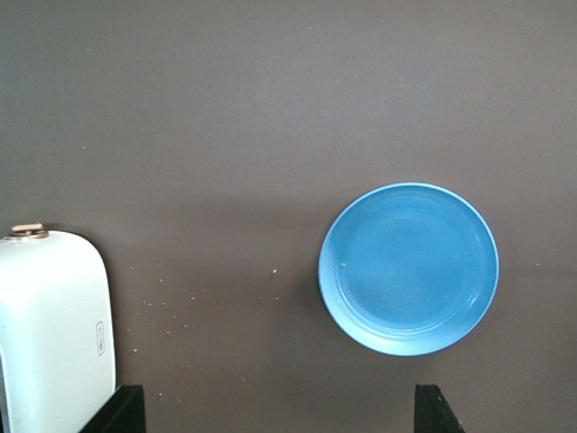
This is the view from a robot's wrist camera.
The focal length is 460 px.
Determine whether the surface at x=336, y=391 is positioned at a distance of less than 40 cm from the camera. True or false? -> false
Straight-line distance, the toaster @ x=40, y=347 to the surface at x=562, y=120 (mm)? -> approximately 570 mm
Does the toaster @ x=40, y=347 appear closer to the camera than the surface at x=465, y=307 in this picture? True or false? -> true
